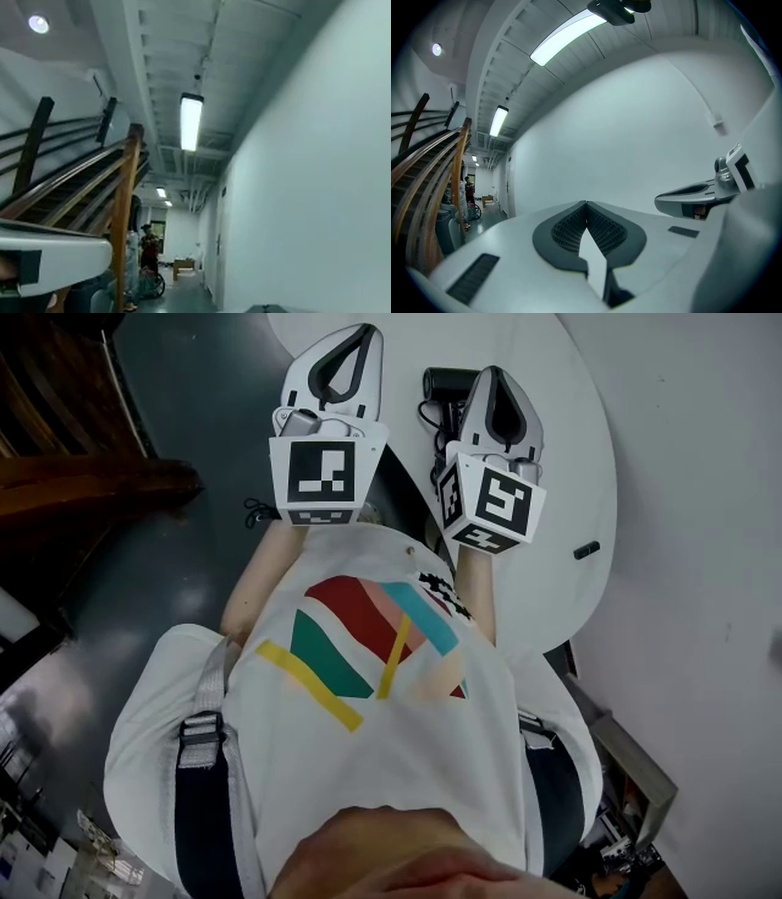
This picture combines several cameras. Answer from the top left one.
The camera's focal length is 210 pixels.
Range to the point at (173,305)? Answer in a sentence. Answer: The point at (173,305) has a depth from the camera of 319 centimeters.
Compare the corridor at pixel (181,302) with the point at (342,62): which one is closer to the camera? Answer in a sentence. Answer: Of the corridor at pixel (181,302) and the point at (342,62), the camera is closer to the point at (342,62).
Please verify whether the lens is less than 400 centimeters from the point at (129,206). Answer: Yes.
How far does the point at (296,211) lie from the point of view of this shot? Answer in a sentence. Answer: The picture puts the point at (296,211) at a depth of 91 centimeters.
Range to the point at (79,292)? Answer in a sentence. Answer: From the lens, the point at (79,292) is about 152 centimeters away.
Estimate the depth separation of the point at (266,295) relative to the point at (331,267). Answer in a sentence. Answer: In this image, the point at (266,295) is behind the point at (331,267) by roughly 50 centimeters.
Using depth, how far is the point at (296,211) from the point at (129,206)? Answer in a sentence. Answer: The real-world distance between the point at (296,211) and the point at (129,206) is approximately 220 centimeters.
